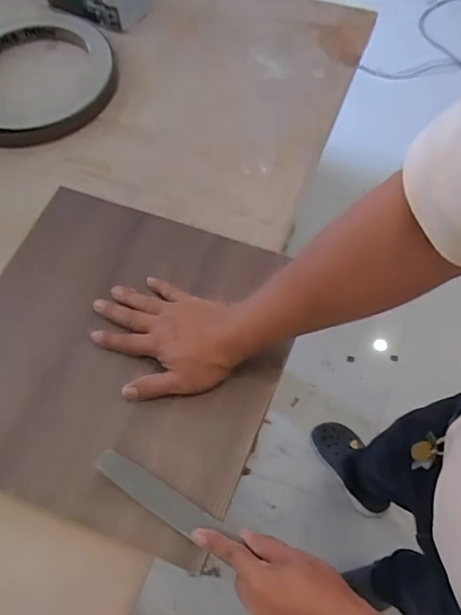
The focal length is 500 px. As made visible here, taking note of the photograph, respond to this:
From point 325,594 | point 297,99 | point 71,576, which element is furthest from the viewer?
point 297,99

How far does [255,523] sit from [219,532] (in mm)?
798

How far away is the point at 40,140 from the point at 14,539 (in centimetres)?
52.6

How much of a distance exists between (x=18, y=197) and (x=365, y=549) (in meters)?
1.028

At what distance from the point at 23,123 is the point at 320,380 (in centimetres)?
89.5

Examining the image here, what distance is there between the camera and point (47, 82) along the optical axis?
805 millimetres

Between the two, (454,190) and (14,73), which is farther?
(14,73)

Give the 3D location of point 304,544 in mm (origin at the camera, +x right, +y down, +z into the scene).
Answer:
(179, 575, 1123)

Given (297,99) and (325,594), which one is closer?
(325,594)

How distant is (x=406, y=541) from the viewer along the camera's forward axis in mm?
1112

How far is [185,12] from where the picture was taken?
32.26 inches

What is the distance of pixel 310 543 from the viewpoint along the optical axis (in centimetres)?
112.4

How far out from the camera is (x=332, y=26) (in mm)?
820

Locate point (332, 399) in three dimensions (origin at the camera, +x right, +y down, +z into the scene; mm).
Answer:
(273, 253, 1313)

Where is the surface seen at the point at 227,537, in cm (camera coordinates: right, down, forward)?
(-0.3, 21.0, 42.3)

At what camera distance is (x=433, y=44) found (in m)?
1.987

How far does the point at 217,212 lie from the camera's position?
0.677 m

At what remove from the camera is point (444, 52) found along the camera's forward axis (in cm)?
196.1

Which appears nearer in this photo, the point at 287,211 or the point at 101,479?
the point at 101,479

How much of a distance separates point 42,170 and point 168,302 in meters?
0.300

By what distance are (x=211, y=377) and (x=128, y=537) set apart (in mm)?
175

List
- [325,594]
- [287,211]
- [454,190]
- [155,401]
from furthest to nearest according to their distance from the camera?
1. [287,211]
2. [155,401]
3. [325,594]
4. [454,190]

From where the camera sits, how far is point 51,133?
72.9 cm
